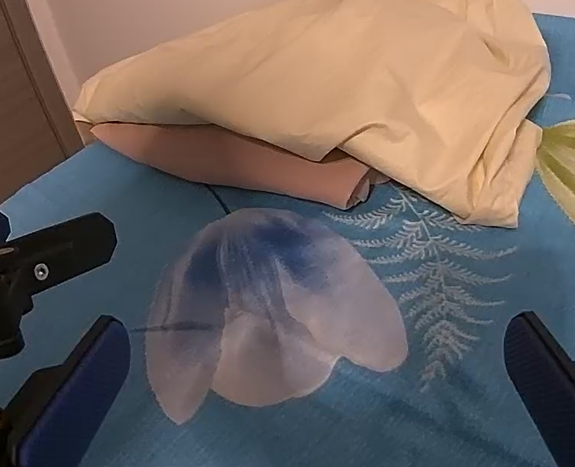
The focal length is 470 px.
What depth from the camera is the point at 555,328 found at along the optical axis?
0.552ft

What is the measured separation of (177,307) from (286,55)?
0.153 metres

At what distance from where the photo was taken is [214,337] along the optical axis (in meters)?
0.217

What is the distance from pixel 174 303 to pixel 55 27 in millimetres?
1268

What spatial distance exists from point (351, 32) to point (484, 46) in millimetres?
86

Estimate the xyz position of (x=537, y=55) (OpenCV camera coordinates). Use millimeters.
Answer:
(161, -113, 258)

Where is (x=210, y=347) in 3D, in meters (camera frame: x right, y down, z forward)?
(-0.036, 0.053, 0.213)

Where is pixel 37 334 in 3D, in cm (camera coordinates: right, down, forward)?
(-14.8, 6.2, 24.7)

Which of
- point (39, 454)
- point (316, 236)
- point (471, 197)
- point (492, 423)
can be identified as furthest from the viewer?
point (316, 236)

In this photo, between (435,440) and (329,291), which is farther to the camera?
(329,291)

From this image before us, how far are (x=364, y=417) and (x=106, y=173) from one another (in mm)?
302

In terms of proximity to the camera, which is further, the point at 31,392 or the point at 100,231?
the point at 100,231

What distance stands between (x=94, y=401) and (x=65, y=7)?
1240 millimetres

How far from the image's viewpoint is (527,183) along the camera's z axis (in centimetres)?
22.7

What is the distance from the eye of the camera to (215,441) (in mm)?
174

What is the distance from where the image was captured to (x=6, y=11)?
1046mm

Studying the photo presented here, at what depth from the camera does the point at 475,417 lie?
0.153m

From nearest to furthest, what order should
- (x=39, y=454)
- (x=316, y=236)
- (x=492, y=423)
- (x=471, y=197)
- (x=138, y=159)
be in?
(x=39, y=454), (x=492, y=423), (x=471, y=197), (x=316, y=236), (x=138, y=159)

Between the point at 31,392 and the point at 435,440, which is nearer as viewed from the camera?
the point at 31,392

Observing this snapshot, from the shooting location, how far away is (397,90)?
0.230 meters

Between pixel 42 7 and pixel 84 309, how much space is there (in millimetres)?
1247

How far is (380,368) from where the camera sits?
18.2 centimetres

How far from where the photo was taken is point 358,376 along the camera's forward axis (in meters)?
0.182
